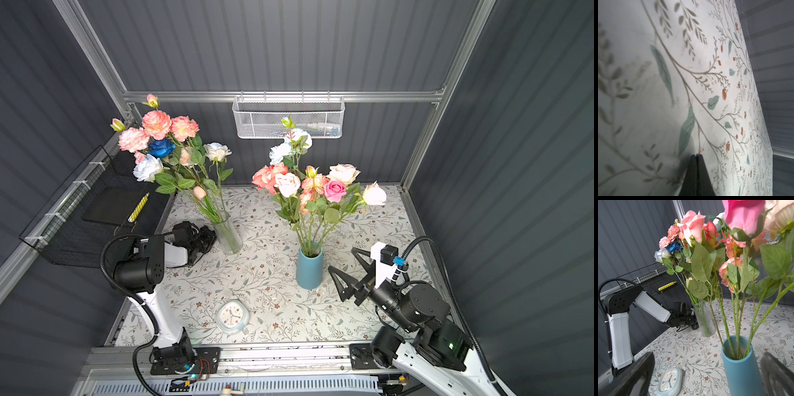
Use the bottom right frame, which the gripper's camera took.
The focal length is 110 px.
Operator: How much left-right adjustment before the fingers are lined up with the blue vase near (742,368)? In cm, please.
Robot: From here, 7.2 cm right.
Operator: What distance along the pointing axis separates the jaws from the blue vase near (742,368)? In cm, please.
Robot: That'd be 7.7 cm.
